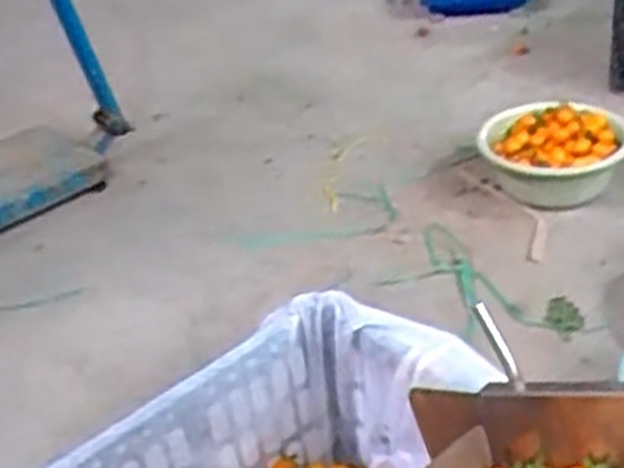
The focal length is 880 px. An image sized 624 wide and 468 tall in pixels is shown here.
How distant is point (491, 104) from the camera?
2.088 m

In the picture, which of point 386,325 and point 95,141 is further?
point 95,141

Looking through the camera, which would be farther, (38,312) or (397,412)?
(38,312)

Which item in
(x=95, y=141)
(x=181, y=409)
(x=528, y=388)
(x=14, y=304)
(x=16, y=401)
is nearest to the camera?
(x=528, y=388)

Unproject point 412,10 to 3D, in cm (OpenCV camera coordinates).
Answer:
(31.1, -69.5, 272.8)

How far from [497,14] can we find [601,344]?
1379 mm

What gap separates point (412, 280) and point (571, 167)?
1.120 ft

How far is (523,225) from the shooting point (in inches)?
57.72

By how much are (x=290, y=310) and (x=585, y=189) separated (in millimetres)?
814

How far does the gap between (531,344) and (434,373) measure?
503 mm

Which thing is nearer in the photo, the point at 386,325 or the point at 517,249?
the point at 386,325

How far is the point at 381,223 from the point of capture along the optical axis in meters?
1.548

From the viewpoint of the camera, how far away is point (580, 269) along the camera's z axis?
138.0cm

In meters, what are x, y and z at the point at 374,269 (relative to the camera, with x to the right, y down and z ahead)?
(0.105, 0.059, 1.464)

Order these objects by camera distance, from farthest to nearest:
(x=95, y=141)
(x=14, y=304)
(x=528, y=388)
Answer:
(x=95, y=141) → (x=14, y=304) → (x=528, y=388)

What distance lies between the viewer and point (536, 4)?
235.8cm

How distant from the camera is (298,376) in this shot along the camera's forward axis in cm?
90.8

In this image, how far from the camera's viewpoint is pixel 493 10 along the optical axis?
7.935ft

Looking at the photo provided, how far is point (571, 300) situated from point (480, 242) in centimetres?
20.4

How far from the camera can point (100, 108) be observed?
1.956 meters

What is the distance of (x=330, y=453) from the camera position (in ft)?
3.170

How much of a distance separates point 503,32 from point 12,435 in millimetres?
1652

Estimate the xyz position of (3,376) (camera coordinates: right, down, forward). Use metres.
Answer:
(-0.499, 0.230, 1.424)
